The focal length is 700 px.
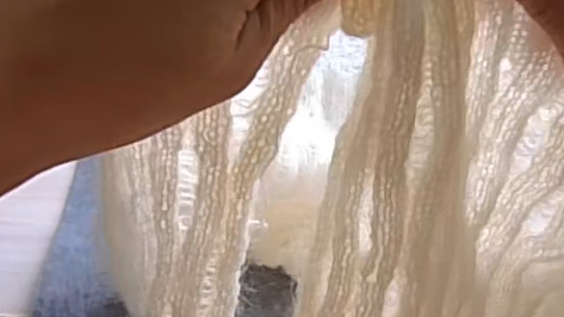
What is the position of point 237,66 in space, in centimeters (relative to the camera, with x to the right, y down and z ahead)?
(-1.1, -2.4, 18.9)

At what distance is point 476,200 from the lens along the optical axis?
0.276 meters

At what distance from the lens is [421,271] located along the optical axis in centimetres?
25.1

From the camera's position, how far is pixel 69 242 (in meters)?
0.441

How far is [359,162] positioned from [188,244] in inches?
3.14

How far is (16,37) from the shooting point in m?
0.175

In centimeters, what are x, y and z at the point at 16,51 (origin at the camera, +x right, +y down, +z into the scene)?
(-6.1, -2.4, 17.4)

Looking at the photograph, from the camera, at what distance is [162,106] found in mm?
190

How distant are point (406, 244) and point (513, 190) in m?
0.062

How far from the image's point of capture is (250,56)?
7.50 inches

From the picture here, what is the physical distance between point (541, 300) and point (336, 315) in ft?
0.422

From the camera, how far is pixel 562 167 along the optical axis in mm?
251

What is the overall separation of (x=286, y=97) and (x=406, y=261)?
0.071 meters

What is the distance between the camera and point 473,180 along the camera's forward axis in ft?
0.885

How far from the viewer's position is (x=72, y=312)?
1.328 feet

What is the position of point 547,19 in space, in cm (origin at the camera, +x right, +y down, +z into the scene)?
(7.5, -3.9, 19.4)
